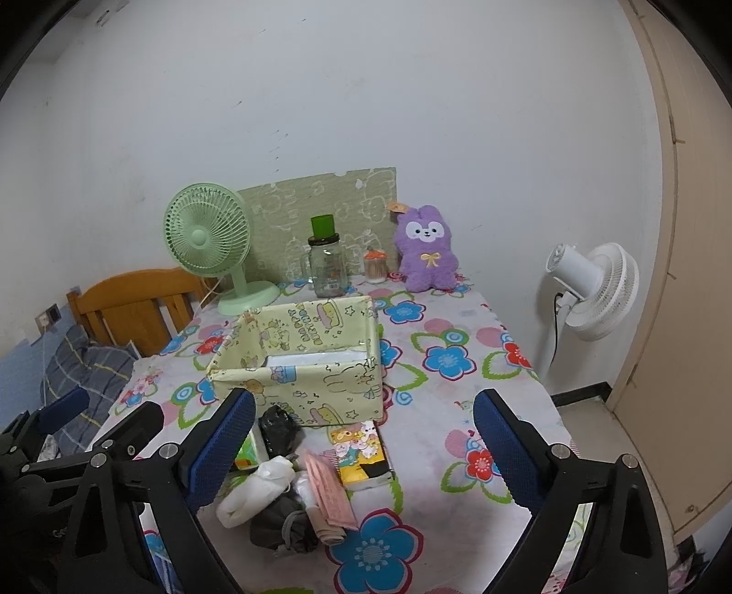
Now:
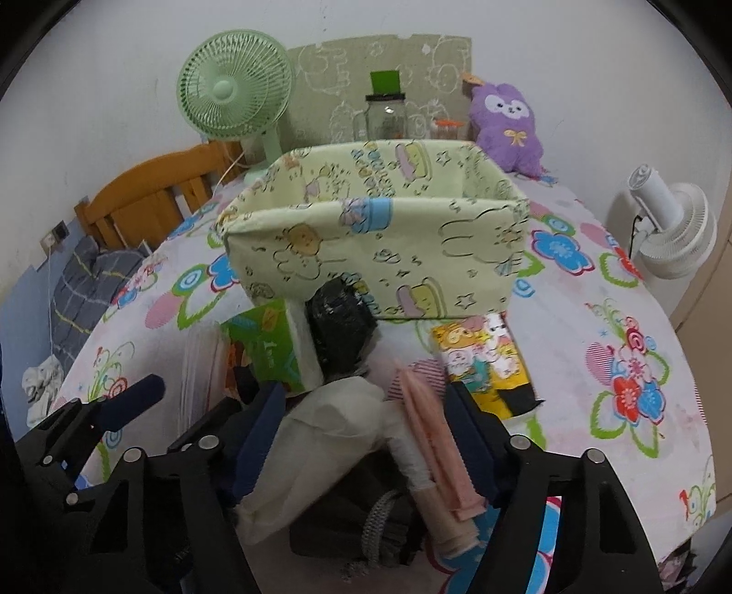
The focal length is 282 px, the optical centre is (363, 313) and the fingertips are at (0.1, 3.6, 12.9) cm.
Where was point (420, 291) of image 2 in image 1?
[323, 411]
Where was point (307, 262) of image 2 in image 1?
[258, 396]
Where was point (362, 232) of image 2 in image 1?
[283, 383]
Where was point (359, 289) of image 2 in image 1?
[288, 411]
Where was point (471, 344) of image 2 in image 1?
[349, 440]
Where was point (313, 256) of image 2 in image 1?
[260, 393]
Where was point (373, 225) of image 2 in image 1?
[288, 379]
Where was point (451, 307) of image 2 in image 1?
[344, 418]
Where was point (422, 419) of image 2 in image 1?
[315, 477]
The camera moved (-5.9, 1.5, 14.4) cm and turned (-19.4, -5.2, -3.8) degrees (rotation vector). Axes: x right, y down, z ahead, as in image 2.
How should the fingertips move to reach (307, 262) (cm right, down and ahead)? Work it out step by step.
Match in image 1: (258, 396)
Lens distortion: too large to triangulate
Estimated depth: about 17.6 cm
Right of the camera = (x - centre x) * depth / focal length = (307 - 363) * 17.6 / 282 = -3.5 cm
Down from the camera = (y - centre y) * depth / focal length = (262 - 313) * 17.6 / 282 = -3.2 cm
Offset = (right, down, depth) - fingertips = (-3.5, -3.2, 17.6) - (0.1, 3.6, 12.9) = (-3.6, -6.8, 4.7) cm
If I closed now, would that point be between the fingertips? no
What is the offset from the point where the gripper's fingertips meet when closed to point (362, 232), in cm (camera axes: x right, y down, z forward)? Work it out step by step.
Match in image 1: (283, 383)
Lens distortion: too large to triangulate
Estimated depth: about 15.9 cm
Right of the camera = (x - centre x) * depth / focal length = (362 - 363) * 15.9 / 282 = -0.1 cm
Down from the camera = (y - centre y) * depth / focal length = (232 - 313) * 15.9 / 282 = -4.6 cm
Offset = (right, down, depth) - fingertips = (-0.1, -4.6, 15.9) - (0.1, 3.6, 12.9) = (-0.2, -8.2, 3.0) cm
If I closed now, would that point be between the fingertips? no
